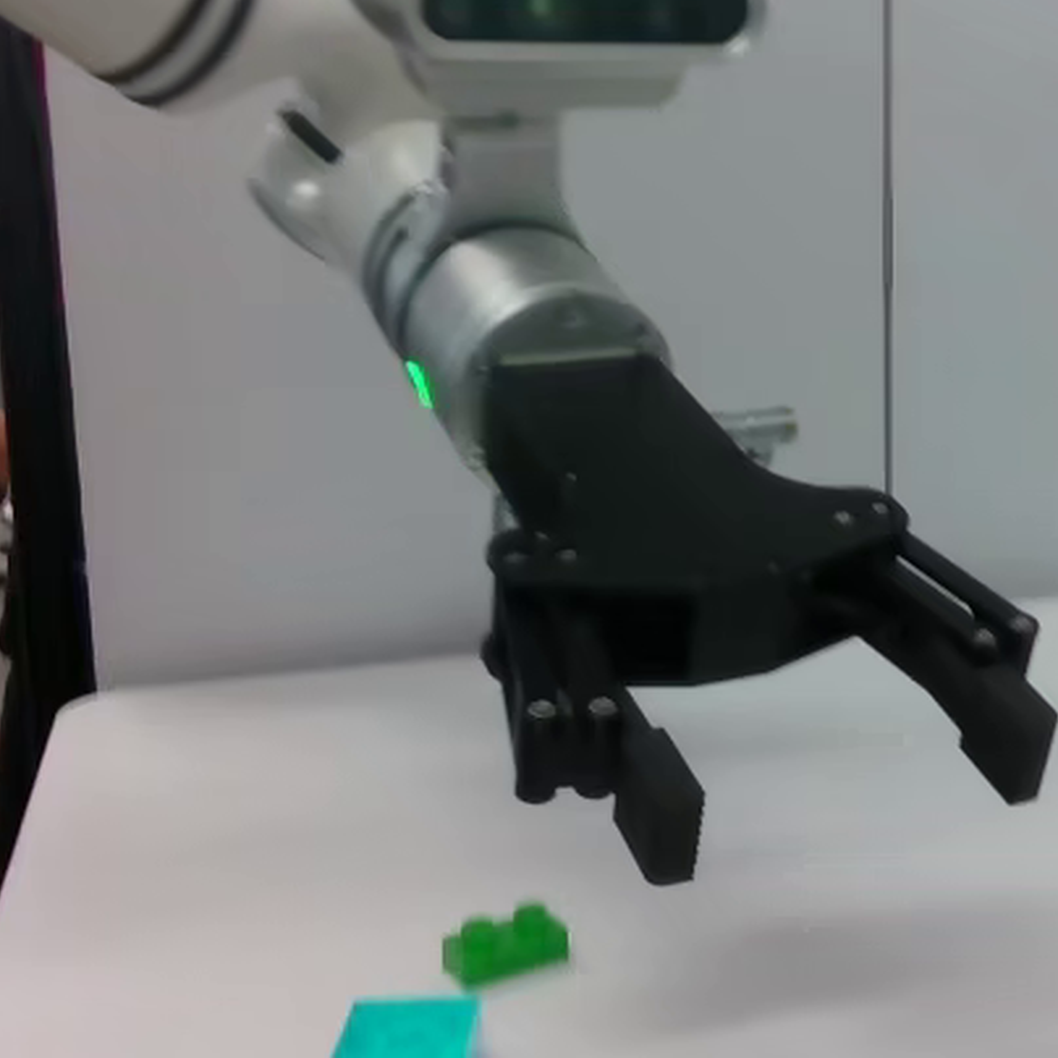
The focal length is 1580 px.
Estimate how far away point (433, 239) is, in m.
0.441
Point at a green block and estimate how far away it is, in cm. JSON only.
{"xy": [491, 951], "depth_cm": 44.1}
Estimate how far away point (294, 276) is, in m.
0.743
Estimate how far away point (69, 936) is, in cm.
46.9
